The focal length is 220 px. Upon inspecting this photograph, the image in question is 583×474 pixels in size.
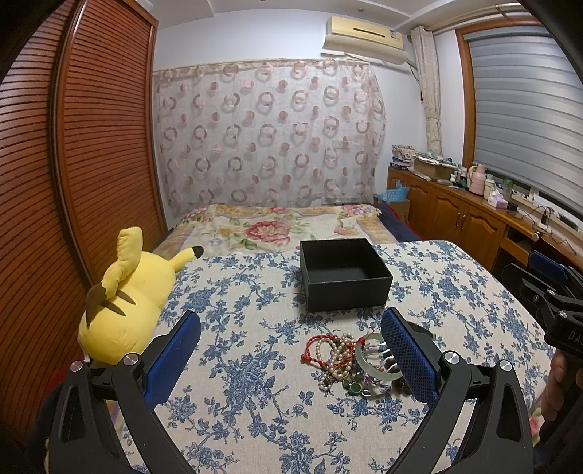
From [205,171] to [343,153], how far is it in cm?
136.7

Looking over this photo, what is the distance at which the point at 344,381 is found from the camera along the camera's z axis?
0.218 metres

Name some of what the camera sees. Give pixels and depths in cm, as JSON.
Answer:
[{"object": "yellow plush toy", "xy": [125, 302], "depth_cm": 44.6}, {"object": "bed", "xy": [276, 227], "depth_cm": 130.3}]

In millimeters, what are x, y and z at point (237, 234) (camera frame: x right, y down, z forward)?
(-293, -71, 1190)

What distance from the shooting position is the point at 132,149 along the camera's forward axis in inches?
32.84

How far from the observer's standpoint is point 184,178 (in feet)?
6.512

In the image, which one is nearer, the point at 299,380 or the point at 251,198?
the point at 299,380

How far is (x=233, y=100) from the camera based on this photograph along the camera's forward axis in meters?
1.709

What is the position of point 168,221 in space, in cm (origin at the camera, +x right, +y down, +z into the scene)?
(-132.9, -29.2, 217.0)

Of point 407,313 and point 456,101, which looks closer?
point 407,313

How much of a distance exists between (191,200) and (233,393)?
2218mm

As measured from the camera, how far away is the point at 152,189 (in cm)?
109.0

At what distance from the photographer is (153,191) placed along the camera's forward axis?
43.44 inches

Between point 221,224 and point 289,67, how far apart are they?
5.391ft

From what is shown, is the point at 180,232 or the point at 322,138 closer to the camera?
the point at 180,232

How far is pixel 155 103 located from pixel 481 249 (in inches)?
117.95

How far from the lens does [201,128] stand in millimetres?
1788

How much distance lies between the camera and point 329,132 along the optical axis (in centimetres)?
195.5
